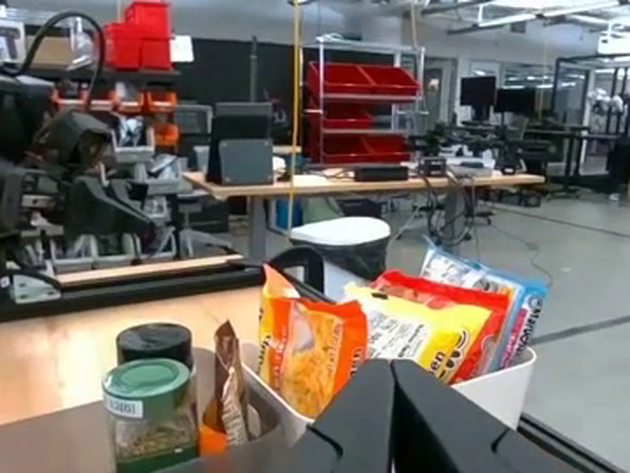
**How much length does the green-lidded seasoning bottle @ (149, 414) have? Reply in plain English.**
Around 57 mm long.

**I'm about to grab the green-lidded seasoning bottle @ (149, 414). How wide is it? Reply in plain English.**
41 mm, roughly.

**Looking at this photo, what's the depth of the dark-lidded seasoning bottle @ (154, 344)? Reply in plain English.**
312 mm or so.

